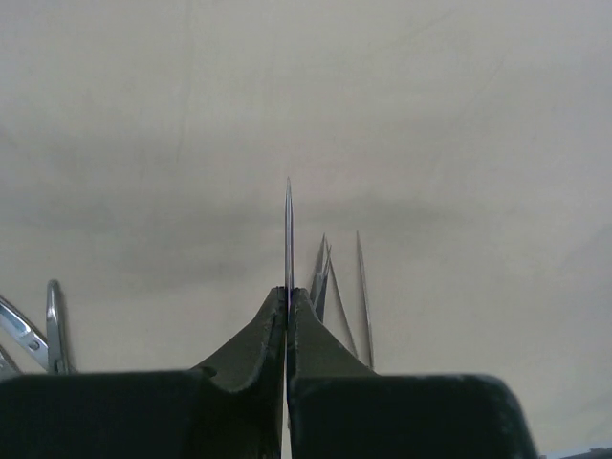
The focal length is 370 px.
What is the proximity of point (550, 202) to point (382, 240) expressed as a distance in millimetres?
105

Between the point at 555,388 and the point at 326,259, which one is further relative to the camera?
the point at 555,388

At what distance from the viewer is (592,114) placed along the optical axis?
0.211 meters

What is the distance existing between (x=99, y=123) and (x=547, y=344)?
0.301m

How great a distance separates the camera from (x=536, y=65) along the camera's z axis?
19.9cm

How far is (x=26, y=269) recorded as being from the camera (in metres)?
0.189

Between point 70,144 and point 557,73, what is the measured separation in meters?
0.255

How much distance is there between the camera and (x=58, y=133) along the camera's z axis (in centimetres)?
17.3

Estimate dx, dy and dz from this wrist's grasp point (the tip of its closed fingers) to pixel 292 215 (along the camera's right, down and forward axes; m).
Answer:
(-0.003, -0.033, 0.052)

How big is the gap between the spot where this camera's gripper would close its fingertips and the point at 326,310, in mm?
75

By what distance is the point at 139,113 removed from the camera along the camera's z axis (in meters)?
0.176

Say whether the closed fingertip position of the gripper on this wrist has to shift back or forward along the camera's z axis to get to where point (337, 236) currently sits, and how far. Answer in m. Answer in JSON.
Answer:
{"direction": "forward", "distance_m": 0.059}

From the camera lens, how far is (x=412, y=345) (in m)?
0.235

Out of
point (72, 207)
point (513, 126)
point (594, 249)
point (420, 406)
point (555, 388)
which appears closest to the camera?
point (420, 406)

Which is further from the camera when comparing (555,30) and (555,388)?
(555,388)

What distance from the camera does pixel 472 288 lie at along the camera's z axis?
0.230 meters

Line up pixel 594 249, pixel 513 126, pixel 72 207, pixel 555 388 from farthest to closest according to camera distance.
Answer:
pixel 555 388 → pixel 594 249 → pixel 513 126 → pixel 72 207

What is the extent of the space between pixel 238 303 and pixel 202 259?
0.033m

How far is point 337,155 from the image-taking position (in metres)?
0.195

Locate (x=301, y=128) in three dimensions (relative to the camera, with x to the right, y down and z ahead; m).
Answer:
(-0.005, -0.053, 0.189)

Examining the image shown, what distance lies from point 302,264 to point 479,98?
0.131 meters

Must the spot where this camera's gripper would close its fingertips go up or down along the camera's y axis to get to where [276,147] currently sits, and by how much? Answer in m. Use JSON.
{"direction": "up", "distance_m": 0.067}

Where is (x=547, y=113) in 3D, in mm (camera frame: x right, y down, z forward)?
(132, -67, 207)

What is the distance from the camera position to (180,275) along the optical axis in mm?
200

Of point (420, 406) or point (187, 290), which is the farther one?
point (187, 290)

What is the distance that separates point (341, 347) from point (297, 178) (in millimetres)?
121

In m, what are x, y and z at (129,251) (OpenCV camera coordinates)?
(-0.095, 0.010, 0.193)
